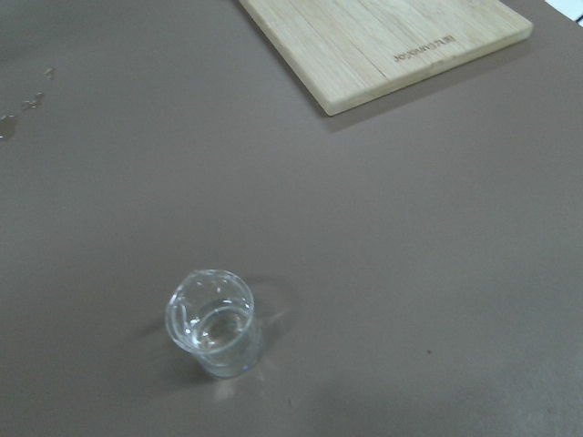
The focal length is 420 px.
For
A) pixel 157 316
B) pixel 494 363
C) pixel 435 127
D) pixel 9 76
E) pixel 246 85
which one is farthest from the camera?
pixel 9 76

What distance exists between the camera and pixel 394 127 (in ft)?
1.27

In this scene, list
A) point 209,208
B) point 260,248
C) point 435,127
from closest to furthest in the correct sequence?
1. point 260,248
2. point 209,208
3. point 435,127

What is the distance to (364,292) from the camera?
0.987 ft

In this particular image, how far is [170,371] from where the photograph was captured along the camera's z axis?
0.919 ft

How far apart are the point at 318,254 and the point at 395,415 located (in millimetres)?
121

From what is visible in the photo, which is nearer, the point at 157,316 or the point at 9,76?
the point at 157,316

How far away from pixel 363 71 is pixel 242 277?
0.23m

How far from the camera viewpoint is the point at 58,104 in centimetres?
44.2

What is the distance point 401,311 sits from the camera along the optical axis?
0.29 m

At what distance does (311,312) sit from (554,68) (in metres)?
0.35

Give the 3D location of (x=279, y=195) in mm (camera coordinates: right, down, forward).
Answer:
(-11, -18, 354)

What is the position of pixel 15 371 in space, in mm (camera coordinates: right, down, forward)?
(-189, 106, 287)

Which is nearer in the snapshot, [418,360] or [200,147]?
[418,360]

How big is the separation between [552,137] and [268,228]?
26.1 centimetres

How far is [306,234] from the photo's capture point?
13.05 inches

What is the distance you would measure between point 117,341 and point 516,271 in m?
0.29

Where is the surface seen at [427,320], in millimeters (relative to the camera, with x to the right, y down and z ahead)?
(92, 70, 287)

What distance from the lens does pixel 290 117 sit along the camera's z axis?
40.5 centimetres

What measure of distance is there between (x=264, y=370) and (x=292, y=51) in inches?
12.47

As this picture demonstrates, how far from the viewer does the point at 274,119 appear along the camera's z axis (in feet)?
1.33

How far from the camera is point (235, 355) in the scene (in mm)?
274
